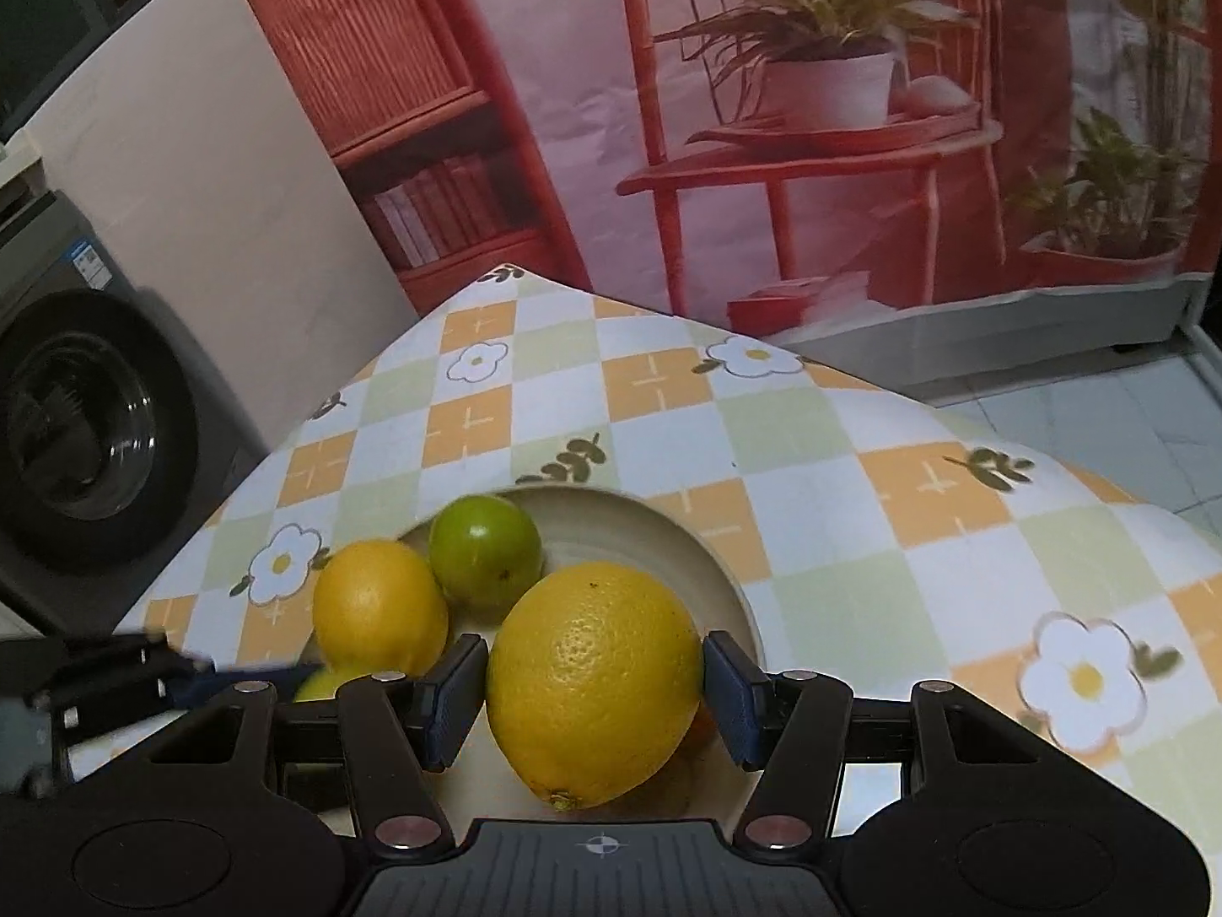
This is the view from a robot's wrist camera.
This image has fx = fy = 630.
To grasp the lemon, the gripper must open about 0.052m.
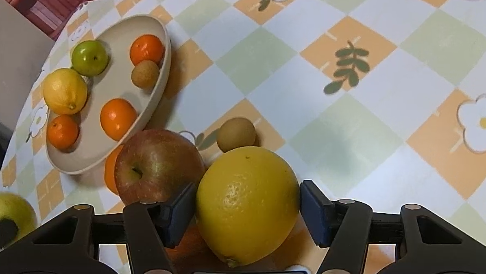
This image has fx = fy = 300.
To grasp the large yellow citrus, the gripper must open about 0.051m.
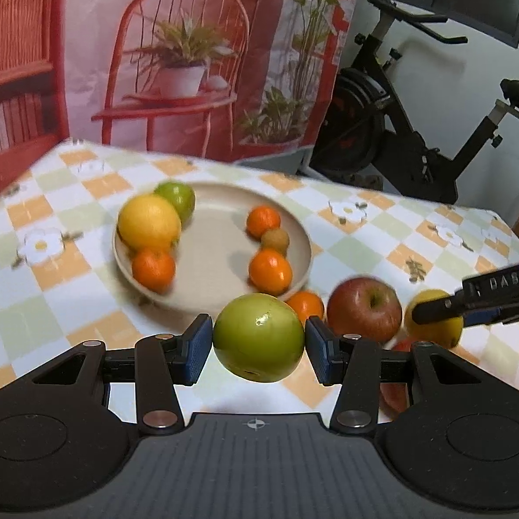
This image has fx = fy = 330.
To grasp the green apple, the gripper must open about 0.042m.
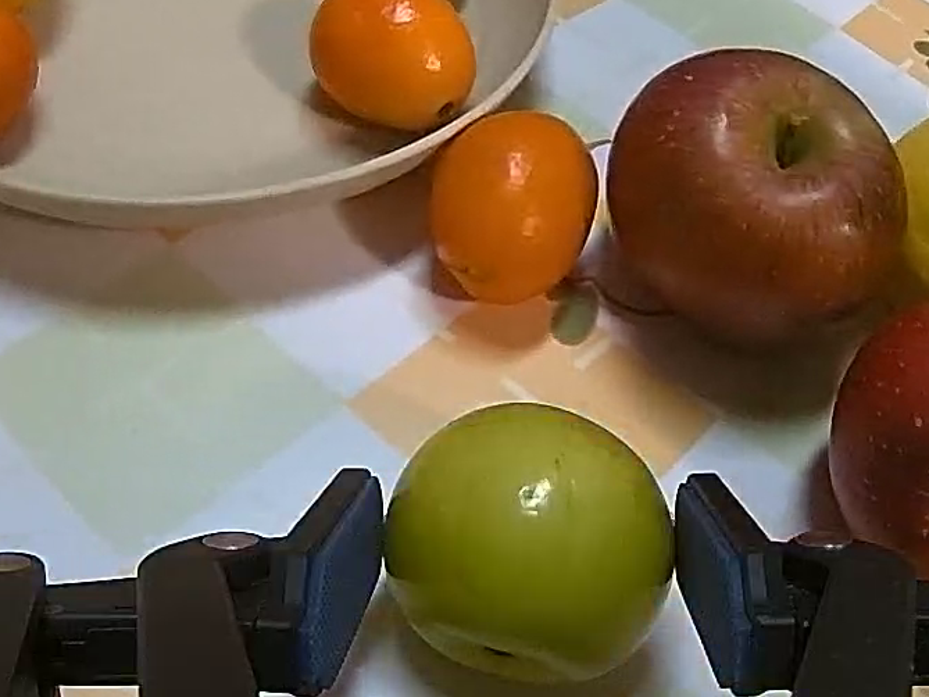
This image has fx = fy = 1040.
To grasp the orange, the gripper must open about 0.036m.
